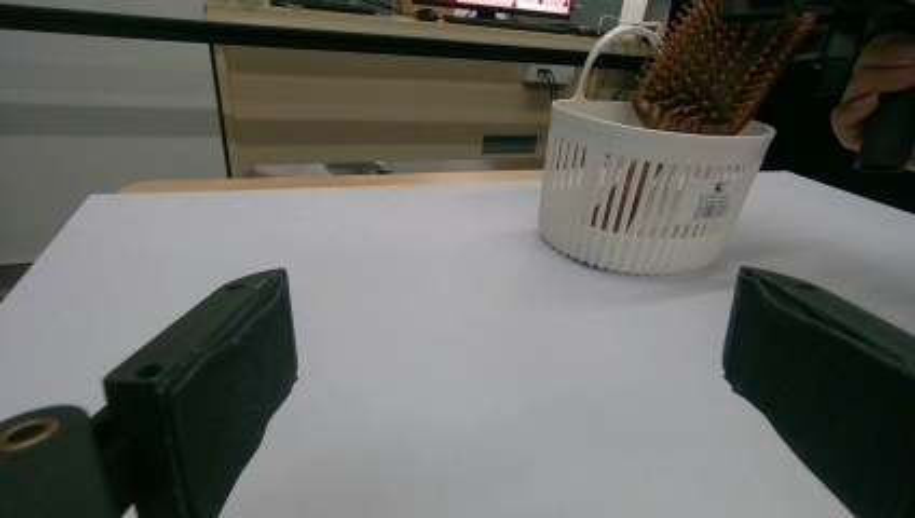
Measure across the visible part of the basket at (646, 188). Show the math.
Real size ≈ 14.0 cm
Edges: (552, 118), (741, 202)
Apparent size = √((741 − 552)² + (202 − 118)²) = 207 px
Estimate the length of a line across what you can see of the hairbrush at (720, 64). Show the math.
Real size ≈ 7.9 cm
Edges: (670, 30), (765, 94)
Apparent size = √((765 − 670)² + (94 − 30)²) = 115 px
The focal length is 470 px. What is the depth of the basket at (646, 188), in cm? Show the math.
Distance from the camera = focal length × real size / apparent size = 470 × 14.0 / 207 = 31.8 cm
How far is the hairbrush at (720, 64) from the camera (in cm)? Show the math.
Distance from the camera = focal length × real size / apparent size = 470 × 7.9 / 115 = 32.3 cm
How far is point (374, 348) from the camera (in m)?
0.233
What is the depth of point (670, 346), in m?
0.256
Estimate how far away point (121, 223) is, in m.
0.332
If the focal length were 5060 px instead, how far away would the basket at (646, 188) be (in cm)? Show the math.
Distance from the camera = focal length × real size / apparent size = 5060 × 14.0 / 207 = 342.2 cm
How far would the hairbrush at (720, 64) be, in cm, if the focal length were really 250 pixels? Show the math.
Distance from the camera = focal length × real size / apparent size = 250 × 7.9 / 115 = 17.2 cm
